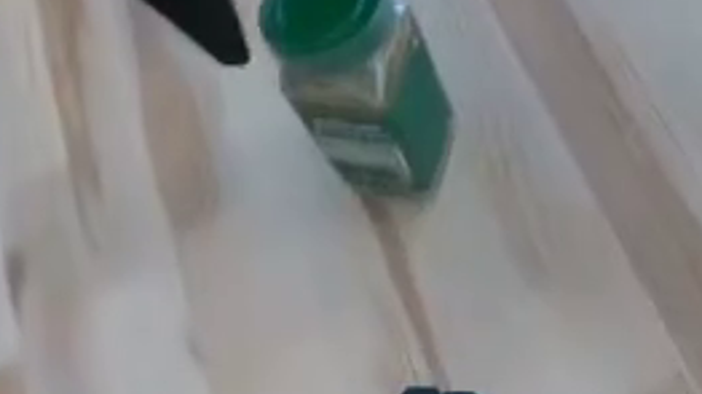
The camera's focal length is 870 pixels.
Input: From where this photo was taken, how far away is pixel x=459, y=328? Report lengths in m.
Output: 0.340 meters
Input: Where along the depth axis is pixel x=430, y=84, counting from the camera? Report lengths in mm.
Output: 336 millimeters
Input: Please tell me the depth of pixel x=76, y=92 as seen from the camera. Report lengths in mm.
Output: 467 millimeters
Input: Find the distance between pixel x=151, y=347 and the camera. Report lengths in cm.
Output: 38.1 centimeters
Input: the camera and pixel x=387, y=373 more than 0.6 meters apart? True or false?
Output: False
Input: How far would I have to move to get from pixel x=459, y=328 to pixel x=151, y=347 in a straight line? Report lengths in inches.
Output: 5.5 inches
